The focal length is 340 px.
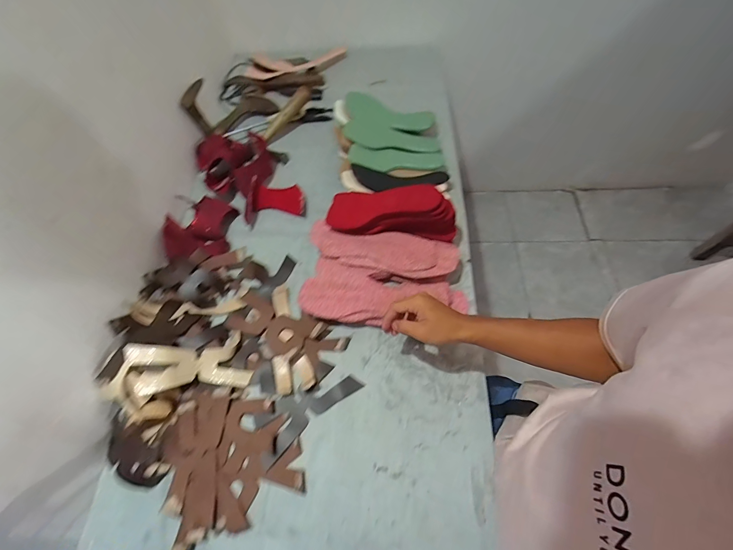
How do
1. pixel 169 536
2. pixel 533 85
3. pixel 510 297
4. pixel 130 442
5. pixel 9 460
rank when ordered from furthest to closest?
1. pixel 510 297
2. pixel 533 85
3. pixel 130 442
4. pixel 169 536
5. pixel 9 460

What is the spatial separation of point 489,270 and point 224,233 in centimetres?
116.8

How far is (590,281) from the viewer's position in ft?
4.860

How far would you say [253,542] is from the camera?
533mm

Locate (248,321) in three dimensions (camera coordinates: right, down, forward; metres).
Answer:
(-0.241, 0.094, 0.688)

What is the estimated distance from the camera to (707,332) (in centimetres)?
22.8

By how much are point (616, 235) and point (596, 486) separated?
1.779 meters

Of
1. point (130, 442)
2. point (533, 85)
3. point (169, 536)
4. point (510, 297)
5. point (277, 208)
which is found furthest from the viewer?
point (510, 297)

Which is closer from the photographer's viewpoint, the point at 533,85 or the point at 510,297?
the point at 533,85

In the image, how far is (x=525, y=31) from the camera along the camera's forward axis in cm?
75.0

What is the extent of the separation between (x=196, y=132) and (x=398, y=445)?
2.990ft

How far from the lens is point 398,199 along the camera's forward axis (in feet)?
2.099

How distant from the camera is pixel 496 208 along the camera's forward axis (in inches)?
68.08

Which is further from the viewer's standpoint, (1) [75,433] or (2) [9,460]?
(1) [75,433]

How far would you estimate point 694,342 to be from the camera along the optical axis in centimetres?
23.2

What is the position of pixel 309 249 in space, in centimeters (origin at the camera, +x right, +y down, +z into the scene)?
(-13.1, -6.0, 77.9)

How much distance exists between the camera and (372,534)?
531 millimetres

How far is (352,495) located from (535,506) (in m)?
0.326

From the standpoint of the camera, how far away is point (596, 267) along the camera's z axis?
5.116 feet

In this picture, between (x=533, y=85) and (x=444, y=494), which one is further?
(x=533, y=85)

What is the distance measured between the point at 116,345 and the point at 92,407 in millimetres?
109

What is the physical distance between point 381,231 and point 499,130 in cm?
97.6

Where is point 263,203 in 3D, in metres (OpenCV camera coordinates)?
(-0.252, -0.175, 0.824)
